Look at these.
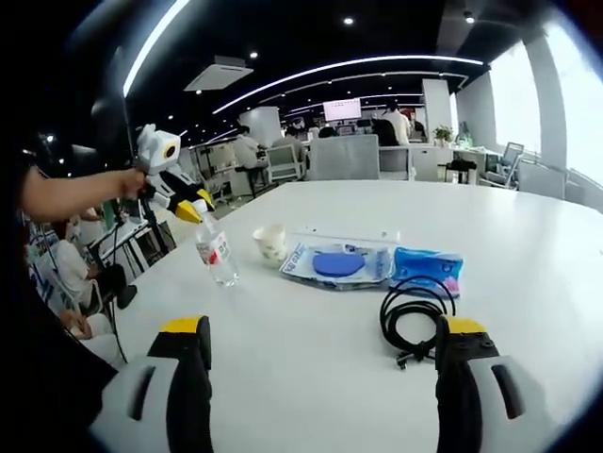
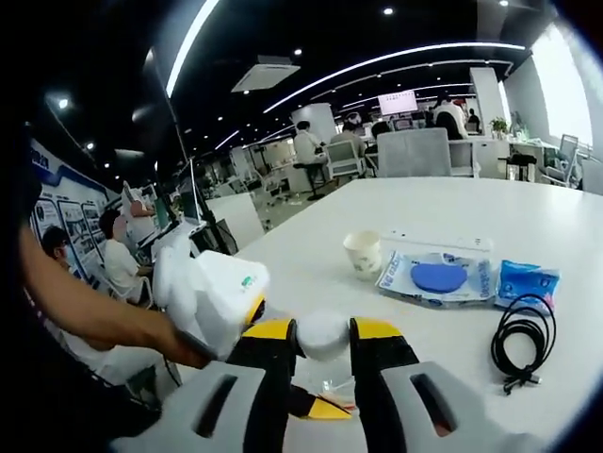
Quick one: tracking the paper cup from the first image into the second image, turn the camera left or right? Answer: right
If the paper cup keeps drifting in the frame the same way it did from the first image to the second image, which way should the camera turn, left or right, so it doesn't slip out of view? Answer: right
